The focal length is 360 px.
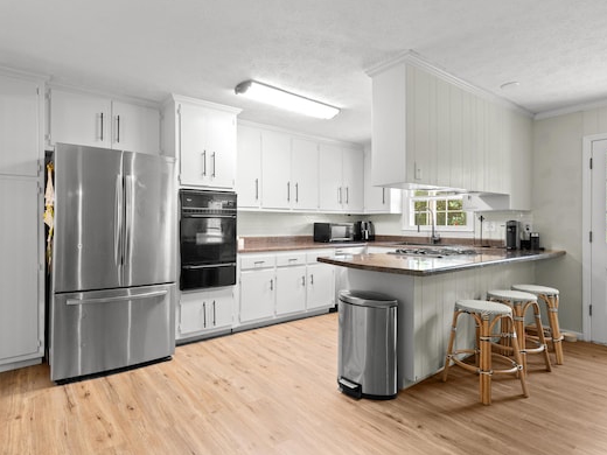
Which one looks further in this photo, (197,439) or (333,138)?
(333,138)

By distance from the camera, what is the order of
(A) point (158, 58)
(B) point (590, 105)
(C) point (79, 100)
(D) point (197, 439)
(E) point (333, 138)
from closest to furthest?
(D) point (197, 439), (A) point (158, 58), (C) point (79, 100), (B) point (590, 105), (E) point (333, 138)

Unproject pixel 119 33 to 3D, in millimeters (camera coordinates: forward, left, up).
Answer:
(2364, 1249, 1319)

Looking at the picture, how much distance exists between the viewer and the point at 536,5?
2.20m

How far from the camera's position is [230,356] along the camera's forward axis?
3374 millimetres

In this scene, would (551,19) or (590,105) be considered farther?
(590,105)

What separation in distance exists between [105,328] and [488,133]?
3995 millimetres

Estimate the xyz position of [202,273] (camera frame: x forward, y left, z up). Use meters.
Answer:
(3.70, 1.05, -0.47)

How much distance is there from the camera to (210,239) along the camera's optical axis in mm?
3786

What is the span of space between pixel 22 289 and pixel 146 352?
1150 mm

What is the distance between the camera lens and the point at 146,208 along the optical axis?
3.13m

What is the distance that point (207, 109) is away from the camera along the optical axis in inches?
150

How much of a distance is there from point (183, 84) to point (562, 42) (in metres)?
2.98

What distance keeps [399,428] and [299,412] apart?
2.04ft

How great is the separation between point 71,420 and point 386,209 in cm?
471

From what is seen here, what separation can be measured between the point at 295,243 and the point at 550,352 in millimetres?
3175

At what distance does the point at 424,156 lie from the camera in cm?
302

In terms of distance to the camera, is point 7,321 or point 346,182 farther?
point 346,182

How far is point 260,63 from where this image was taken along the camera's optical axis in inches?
114

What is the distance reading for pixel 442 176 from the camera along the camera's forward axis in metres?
3.21

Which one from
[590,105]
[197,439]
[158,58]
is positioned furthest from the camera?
[590,105]

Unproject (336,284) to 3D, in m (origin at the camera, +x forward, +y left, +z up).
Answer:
(5.16, -0.45, -0.79)

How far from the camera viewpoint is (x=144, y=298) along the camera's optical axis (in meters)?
3.12
